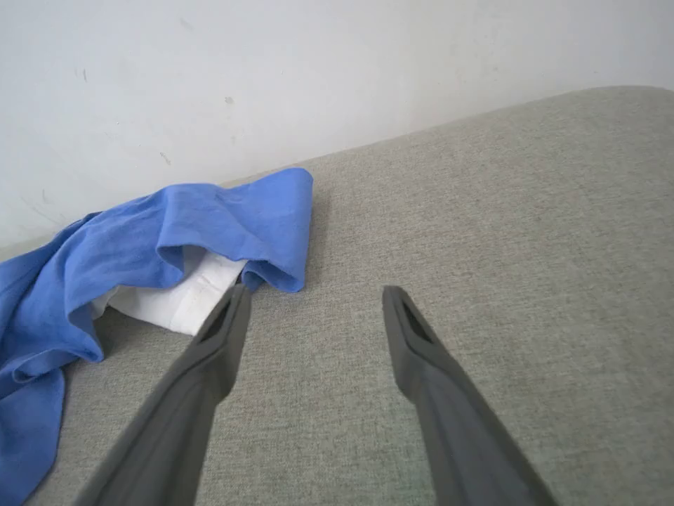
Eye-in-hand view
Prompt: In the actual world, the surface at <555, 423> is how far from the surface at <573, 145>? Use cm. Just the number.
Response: 21.1

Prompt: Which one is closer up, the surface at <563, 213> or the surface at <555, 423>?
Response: surface at <555, 423>

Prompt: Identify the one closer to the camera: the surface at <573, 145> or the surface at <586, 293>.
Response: surface at <586, 293>

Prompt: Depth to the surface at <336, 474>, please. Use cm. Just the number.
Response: 14.7

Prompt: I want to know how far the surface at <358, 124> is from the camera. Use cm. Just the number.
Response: 46.5

